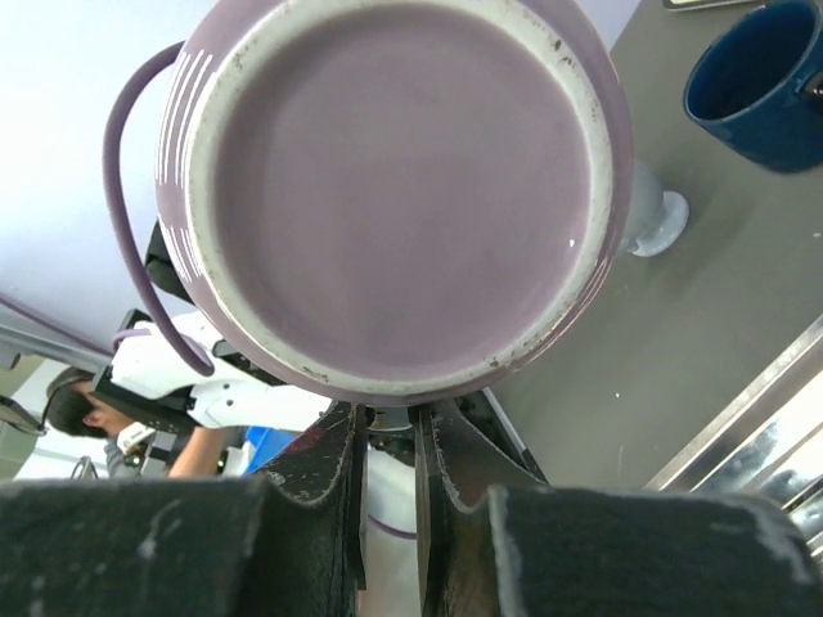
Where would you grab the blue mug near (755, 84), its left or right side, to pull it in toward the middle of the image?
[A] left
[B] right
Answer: [A]
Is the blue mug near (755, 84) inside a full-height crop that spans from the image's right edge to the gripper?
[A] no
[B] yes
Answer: [B]
